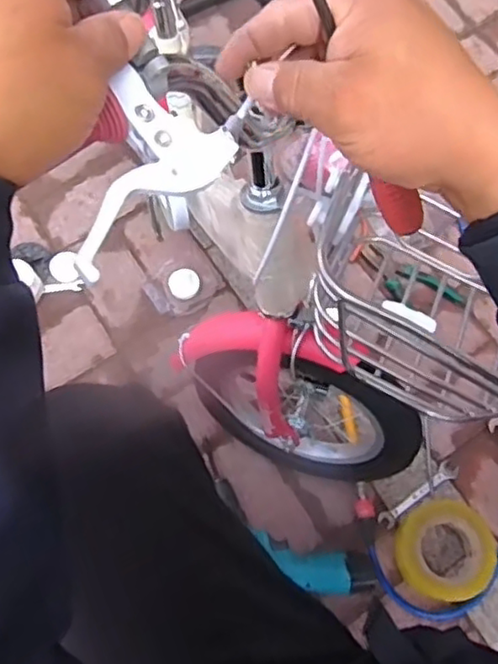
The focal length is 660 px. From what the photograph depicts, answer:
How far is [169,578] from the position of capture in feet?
1.605

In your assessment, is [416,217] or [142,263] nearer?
[416,217]

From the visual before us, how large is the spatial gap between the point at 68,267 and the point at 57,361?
0.151 metres

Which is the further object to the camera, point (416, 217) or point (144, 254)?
point (144, 254)

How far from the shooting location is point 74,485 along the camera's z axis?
46.0 centimetres

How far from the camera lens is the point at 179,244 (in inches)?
42.06

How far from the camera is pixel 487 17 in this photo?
1.277 metres

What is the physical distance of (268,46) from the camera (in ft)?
1.013

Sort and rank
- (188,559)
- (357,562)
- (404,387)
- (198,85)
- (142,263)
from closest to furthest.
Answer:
(198,85)
(188,559)
(404,387)
(357,562)
(142,263)

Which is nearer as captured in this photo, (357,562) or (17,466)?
(17,466)

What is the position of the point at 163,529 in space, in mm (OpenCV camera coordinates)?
(-62, 143, 493)

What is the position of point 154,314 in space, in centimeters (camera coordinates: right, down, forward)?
(-14.9, -3.0, 103.9)

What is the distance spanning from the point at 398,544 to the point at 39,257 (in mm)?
694

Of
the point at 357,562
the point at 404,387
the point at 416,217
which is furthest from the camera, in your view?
the point at 357,562

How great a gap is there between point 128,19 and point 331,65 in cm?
10.0

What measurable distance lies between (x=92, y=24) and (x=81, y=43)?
24 mm

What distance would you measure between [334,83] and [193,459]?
33.5cm

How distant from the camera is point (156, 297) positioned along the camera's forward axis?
1052 mm

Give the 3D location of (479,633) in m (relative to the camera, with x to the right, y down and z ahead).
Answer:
(0.314, 0.409, 0.922)

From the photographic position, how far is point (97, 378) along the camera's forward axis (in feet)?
3.351

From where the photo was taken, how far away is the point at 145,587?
47.9cm

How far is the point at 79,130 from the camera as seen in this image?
0.274m

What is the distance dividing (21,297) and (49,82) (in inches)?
3.46
